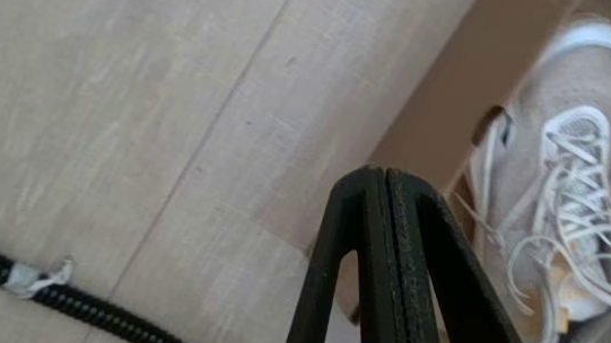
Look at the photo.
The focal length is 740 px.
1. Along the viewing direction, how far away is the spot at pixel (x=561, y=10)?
454mm
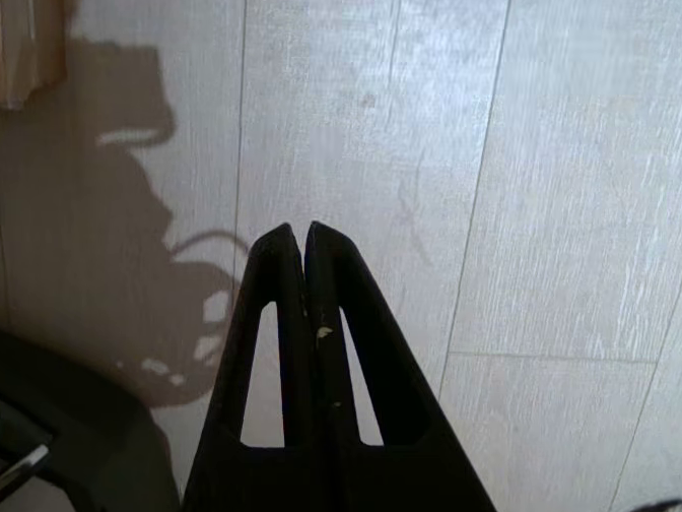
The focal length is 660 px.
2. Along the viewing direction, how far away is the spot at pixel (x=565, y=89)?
578mm
